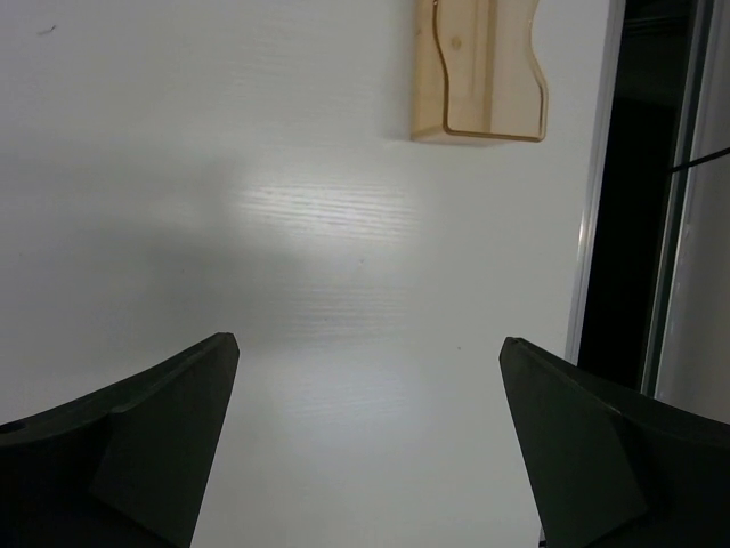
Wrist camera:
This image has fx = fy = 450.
How far into the scene is the spot at (x=160, y=405), counting from the camera? (Unit: centimetres) Leave out the unit. -> 9.5
Let me know the depth of the spot at (x=261, y=162). (Unit: centimetres) Leave out the unit. -> 31.7
Camera distance of the spot at (x=38, y=289)? (Unit: centimetres) Leave out the unit. -> 28.6
From this vantage point, how far off is the spot at (x=361, y=212)? (Unit: centimetres) Leave out the unit. -> 34.7
does the spot at (x=155, y=71) sit closer to the lens than the spot at (x=684, y=340) does -> yes
Does the spot at (x=245, y=376) lie beyond 20 centimetres of the camera? -> yes
How far do you reckon the spot at (x=245, y=376) is from the spot at (x=155, y=71)? (Unit: centimetres) Leave out the unit. -> 21.8
Between the spot at (x=684, y=340) and the spot at (x=38, y=289), what's the distance? (Unit: centimetres) Leave out the unit. -> 64.6
